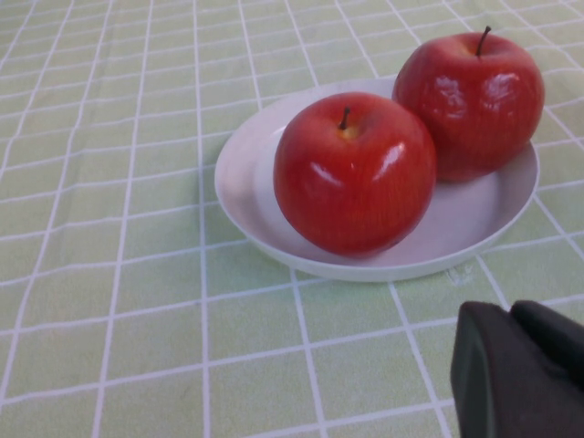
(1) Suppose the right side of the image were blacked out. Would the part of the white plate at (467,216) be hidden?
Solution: Yes
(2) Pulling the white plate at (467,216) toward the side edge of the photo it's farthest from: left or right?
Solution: Left
